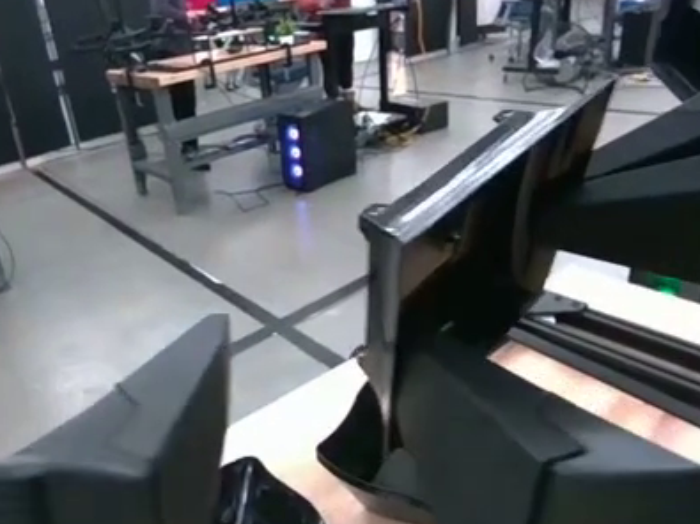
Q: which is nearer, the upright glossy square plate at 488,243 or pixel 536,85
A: upright glossy square plate at 488,243
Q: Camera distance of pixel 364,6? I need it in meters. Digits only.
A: 3.935
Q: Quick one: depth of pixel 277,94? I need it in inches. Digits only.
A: 147.6
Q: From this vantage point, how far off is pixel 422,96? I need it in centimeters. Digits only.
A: 514.9
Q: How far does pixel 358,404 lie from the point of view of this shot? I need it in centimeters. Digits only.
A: 32.3
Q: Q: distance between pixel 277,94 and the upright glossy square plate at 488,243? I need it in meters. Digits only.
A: 3.830
